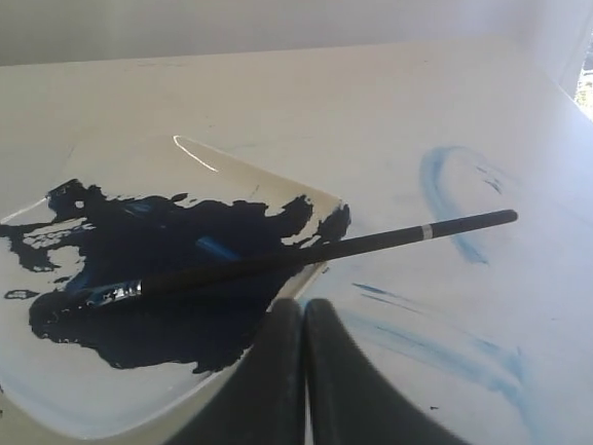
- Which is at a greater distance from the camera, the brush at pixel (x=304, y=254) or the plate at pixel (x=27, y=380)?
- The brush.
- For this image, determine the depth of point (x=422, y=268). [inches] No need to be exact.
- Approximately 14 inches.
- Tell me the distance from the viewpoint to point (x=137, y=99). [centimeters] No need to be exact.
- Approximately 60 centimeters.
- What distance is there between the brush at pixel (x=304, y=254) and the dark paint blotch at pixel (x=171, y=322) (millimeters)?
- Approximately 98 millimeters.
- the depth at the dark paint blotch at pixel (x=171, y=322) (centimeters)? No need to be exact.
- Approximately 32 centimeters.
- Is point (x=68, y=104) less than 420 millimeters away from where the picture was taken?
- No.
